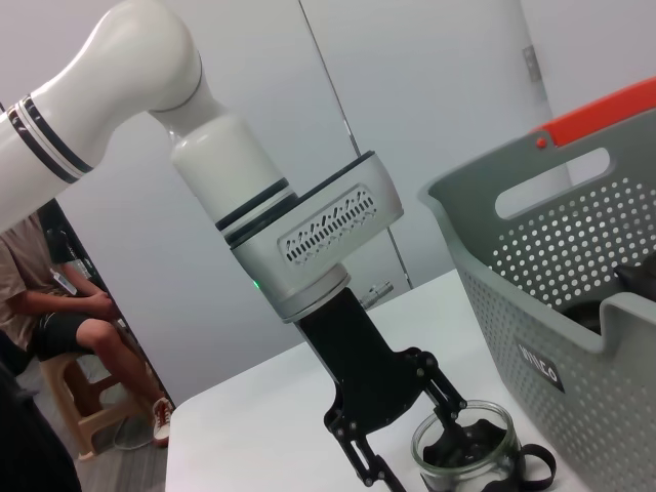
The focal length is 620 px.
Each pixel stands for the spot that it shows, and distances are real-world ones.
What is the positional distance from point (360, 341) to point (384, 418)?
55 millimetres

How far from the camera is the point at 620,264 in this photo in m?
0.583

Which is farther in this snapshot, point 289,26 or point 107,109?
point 289,26

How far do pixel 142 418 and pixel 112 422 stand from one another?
0.381ft

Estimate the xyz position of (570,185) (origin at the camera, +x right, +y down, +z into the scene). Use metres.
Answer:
(0.335, -0.092, 0.886)

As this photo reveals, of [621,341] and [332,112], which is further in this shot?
[332,112]

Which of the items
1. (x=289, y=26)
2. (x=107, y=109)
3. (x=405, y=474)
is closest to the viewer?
(x=107, y=109)

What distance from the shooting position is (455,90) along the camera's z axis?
818 millimetres

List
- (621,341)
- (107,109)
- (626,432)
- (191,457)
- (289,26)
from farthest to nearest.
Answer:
(289,26), (191,457), (107,109), (626,432), (621,341)

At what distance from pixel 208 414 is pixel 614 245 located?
0.470m

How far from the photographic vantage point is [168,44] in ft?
1.211

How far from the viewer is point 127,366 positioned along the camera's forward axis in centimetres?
205.6

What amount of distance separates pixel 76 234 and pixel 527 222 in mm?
604

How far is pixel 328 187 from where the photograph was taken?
38.7 centimetres

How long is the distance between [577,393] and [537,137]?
0.265 m

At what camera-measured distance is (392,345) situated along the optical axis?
2.276 feet

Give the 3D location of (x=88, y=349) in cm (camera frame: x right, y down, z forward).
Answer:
(-78.8, 31.8, 200.8)

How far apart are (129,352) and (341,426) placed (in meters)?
1.791

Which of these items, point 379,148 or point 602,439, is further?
point 379,148

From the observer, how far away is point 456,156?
84.7 centimetres

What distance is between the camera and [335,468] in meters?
0.541

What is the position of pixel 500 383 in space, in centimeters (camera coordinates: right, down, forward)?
(14.8, 12.0, 55.7)

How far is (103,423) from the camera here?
211.4cm
